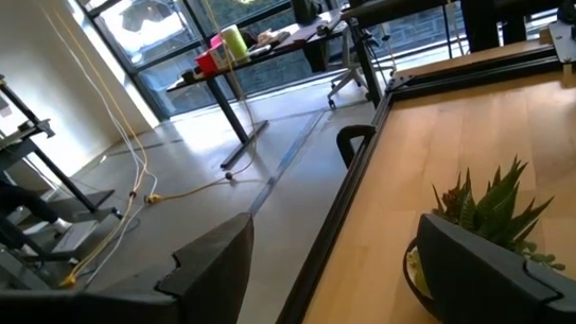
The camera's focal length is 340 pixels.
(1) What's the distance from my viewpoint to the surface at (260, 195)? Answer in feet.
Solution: 7.9ft
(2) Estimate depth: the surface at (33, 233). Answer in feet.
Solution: 9.5ft
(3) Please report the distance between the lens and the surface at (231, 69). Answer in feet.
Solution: 7.6ft
